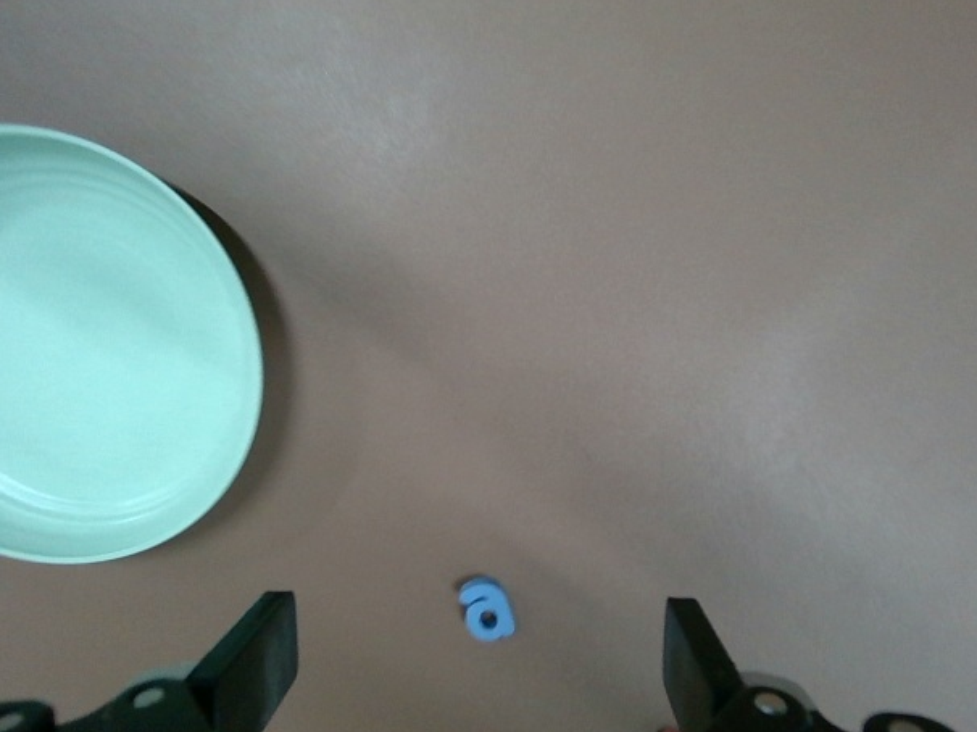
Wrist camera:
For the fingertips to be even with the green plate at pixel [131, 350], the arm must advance 14.4 cm.
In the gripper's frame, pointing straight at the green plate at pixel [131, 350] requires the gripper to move up.
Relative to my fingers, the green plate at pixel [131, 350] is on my left.
